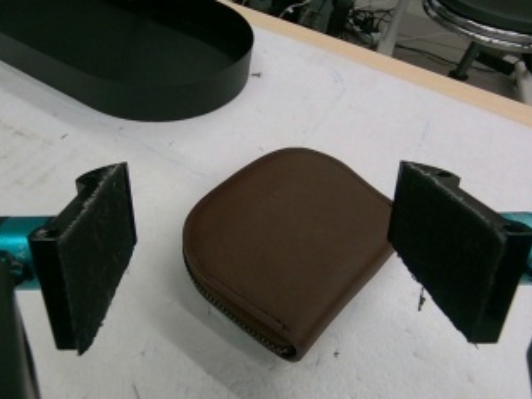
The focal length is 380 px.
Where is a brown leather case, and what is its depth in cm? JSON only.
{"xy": [286, 246], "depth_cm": 17.3}
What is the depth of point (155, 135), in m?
0.26
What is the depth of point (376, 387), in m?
0.16
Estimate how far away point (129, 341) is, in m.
0.17
